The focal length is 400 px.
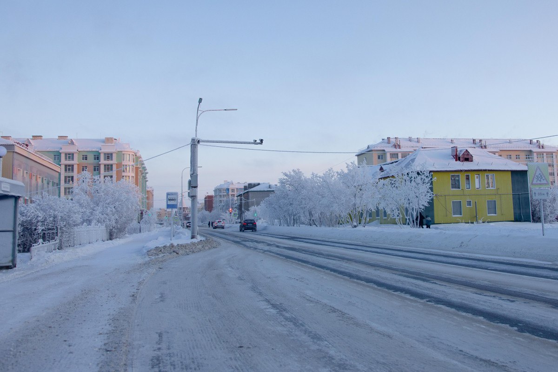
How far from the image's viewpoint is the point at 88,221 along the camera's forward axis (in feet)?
113

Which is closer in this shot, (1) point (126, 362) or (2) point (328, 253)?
(1) point (126, 362)

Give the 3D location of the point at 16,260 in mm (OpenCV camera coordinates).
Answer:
(-9412, 2655, 14469)

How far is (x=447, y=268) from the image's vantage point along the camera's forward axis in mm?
11891

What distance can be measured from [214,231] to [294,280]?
52835 mm

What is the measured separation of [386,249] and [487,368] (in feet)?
54.2

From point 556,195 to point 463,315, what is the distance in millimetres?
50996

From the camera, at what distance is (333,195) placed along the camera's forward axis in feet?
147

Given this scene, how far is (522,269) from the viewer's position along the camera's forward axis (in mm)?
11477

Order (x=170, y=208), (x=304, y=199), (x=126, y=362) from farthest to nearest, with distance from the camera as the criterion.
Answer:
(x=304, y=199)
(x=170, y=208)
(x=126, y=362)

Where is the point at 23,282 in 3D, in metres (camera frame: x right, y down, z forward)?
(-6.78, 2.57, 10.73)

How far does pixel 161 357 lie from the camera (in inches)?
183

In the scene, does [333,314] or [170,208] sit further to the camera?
[170,208]

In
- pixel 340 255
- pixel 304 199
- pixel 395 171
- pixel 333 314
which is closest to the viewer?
pixel 333 314

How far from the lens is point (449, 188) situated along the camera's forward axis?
46.2m

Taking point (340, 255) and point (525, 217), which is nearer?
point (340, 255)

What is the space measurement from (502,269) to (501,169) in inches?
1603

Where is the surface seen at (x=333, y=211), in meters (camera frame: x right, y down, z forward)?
(6.24, 2.92, 46.56)

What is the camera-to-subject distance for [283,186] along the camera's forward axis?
58.1 meters

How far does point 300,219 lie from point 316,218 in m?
10.00

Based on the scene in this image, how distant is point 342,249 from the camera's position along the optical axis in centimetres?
1964

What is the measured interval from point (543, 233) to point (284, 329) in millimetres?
17564

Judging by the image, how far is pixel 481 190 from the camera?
4678 cm
